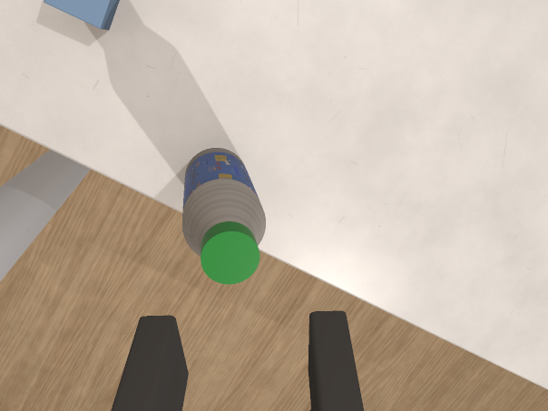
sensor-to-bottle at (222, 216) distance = 9.3 inches
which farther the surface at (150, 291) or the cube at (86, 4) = The surface at (150, 291)
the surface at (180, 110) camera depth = 13.2 inches
